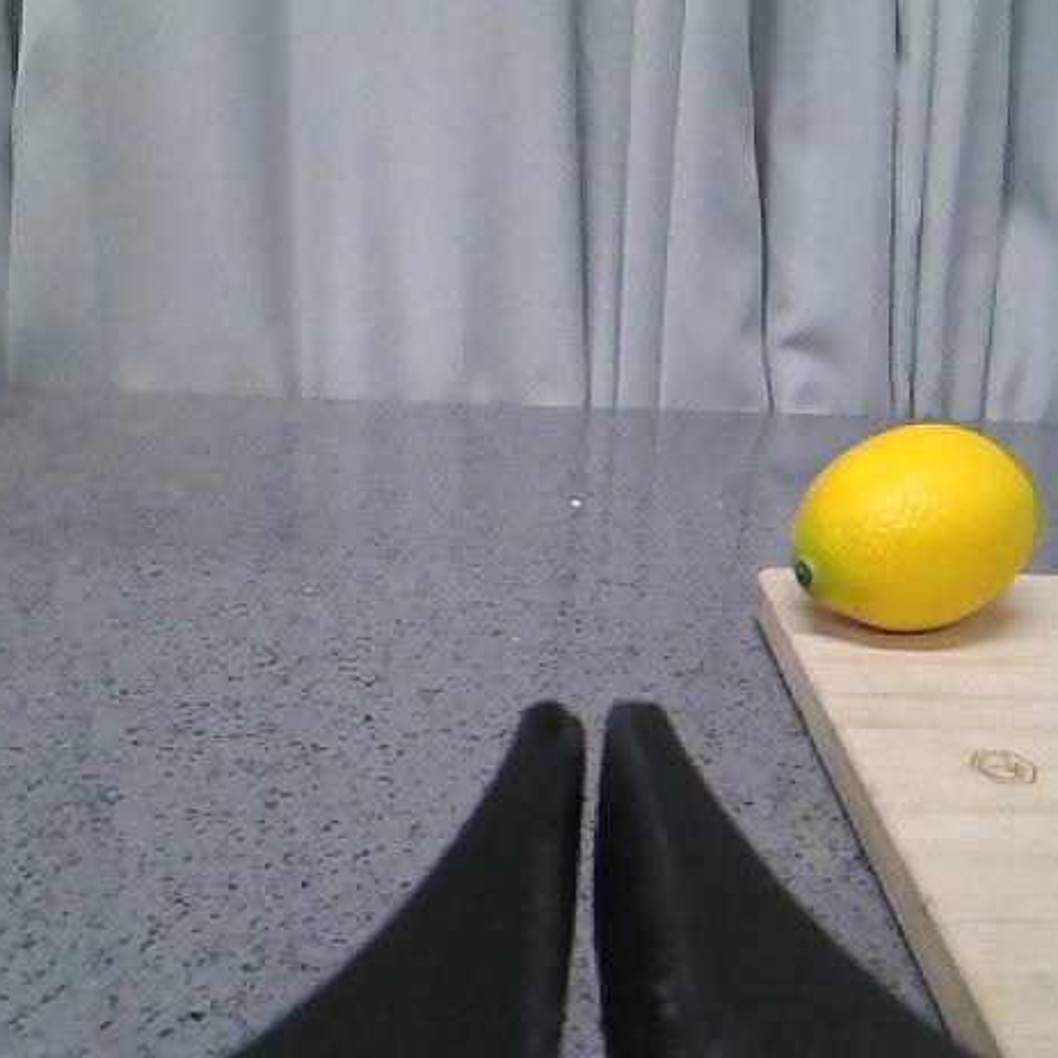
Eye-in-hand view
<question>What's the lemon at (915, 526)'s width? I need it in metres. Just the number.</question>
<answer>0.079</answer>
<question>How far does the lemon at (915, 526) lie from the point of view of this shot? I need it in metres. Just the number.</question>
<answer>0.351</answer>
